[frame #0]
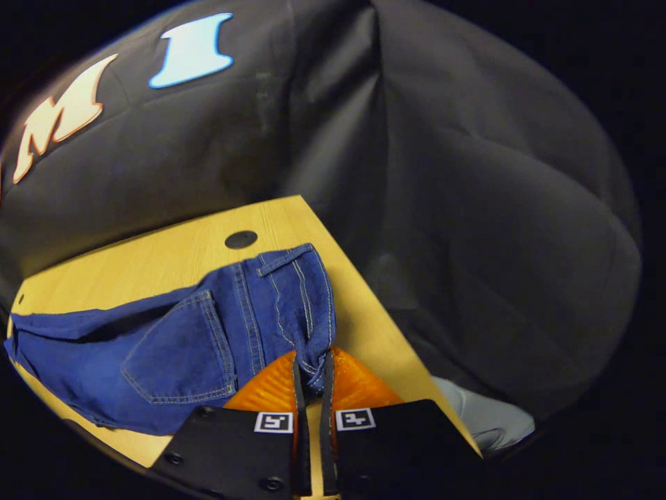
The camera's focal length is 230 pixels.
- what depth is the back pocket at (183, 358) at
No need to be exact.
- 0.13 m
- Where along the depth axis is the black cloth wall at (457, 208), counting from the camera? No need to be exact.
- 0.44 m
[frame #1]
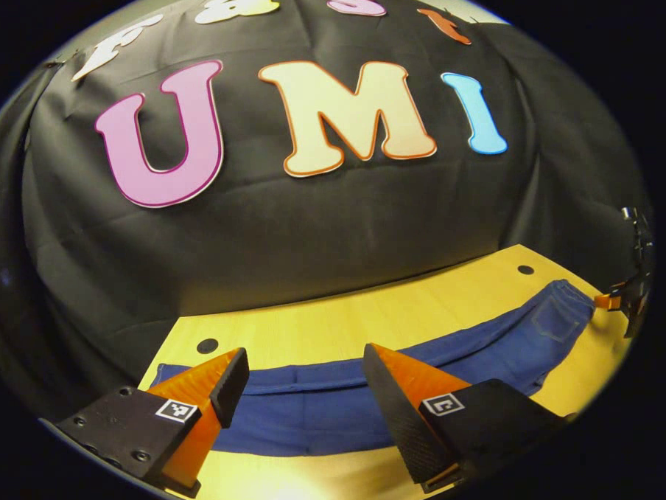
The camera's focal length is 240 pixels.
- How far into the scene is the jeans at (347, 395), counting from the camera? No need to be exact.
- 0.28 m
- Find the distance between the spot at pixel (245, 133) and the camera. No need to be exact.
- 0.35 m
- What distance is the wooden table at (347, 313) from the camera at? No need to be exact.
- 0.50 m
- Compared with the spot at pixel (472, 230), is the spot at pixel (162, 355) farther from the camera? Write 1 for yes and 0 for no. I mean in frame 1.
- 0
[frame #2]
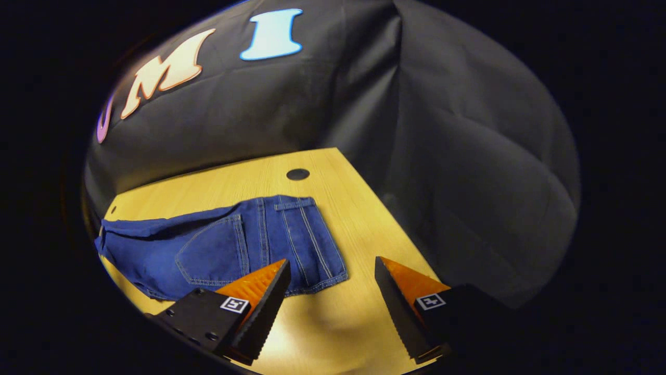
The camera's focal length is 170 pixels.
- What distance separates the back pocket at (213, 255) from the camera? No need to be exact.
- 0.17 m
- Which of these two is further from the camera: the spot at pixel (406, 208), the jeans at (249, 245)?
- the spot at pixel (406, 208)
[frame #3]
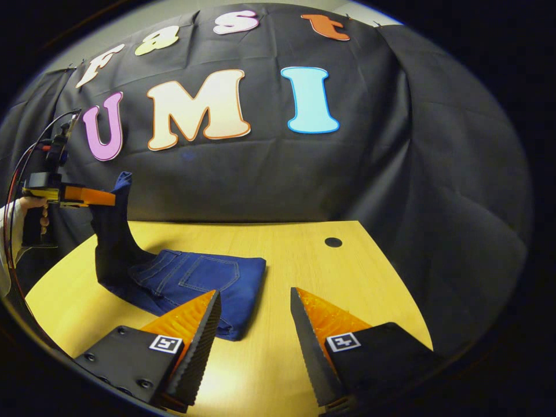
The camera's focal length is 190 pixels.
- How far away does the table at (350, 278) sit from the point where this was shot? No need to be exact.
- 0.39 m
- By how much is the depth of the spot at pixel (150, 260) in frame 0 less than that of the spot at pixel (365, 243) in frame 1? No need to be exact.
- 0.23 m
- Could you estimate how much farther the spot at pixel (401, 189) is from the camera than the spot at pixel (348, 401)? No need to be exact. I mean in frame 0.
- 0.46 m
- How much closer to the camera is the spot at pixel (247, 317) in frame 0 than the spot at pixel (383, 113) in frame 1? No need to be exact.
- 0.23 m
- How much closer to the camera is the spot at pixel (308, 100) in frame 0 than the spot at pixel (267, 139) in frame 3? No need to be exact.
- 0.19 m
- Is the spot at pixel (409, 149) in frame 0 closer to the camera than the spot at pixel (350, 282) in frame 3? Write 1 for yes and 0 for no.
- 0
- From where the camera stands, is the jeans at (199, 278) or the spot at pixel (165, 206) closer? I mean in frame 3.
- the jeans at (199, 278)
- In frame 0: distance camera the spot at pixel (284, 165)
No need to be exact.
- 0.43 m
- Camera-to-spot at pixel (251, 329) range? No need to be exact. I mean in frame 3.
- 0.27 m
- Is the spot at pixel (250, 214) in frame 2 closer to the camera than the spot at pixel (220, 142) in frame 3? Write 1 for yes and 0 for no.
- 1
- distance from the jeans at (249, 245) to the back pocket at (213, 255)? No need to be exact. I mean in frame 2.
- 0.06 m
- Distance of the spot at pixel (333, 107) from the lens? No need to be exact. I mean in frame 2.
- 0.44 m
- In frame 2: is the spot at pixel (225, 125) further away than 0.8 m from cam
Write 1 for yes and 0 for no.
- 0
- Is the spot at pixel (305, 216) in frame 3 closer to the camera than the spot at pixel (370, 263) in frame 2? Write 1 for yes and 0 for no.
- 0
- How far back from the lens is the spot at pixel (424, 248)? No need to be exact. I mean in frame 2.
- 0.57 m
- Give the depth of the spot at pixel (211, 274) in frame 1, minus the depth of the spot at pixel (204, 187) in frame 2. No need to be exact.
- 0.15 m
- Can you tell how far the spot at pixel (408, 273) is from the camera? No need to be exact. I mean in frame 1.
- 0.58 m
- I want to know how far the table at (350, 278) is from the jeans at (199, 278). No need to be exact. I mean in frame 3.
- 0.35 m
